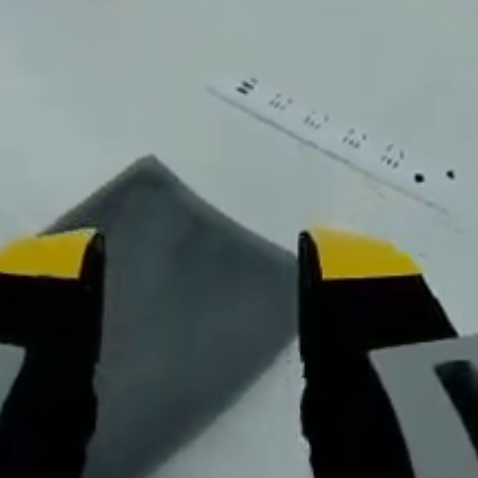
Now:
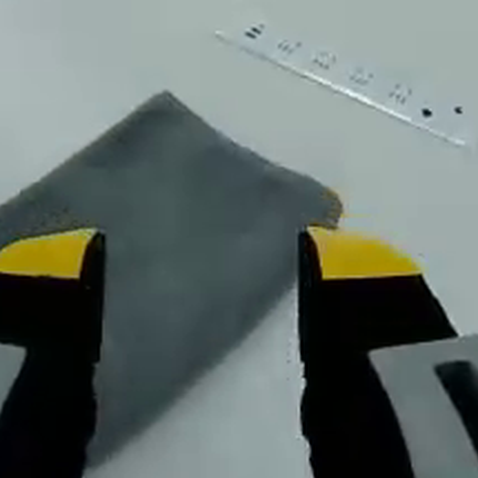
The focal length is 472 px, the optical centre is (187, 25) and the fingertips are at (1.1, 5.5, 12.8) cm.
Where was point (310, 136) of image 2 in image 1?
[298, 204]
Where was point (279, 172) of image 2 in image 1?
[266, 246]
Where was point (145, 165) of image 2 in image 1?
[131, 233]
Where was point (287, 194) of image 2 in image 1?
[275, 269]
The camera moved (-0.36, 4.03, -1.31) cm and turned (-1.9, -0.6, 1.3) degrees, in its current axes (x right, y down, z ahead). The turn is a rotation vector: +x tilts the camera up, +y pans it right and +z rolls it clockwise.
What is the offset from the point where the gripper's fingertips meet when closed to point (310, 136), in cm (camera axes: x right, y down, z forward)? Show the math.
In image 1: (298, 204)
Lens distortion: too large to triangulate
Depth by eye ≈ 37.3 cm
Right of the camera ≈ 10.1 cm
Down from the camera ≈ 9.2 cm
From the fingertips = (right, down, depth) - fingertips = (10.1, 9.2, 37.3) - (1.1, 5.5, 12.8) = (9.0, 3.7, 24.5) cm
Is that point where the fingertips would close? no
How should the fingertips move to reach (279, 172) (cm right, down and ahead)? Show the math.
In image 1: (266, 246)
Lens distortion: too large to triangulate
Depth by eye ≈ 33.6 cm
Right of the camera ≈ 6.8 cm
Down from the camera ≈ 11.0 cm
From the fingertips = (right, down, depth) - fingertips = (6.8, 11.0, 33.6) - (1.1, 5.5, 12.8) = (5.7, 5.5, 20.8) cm
Is that point where the fingertips would close? no
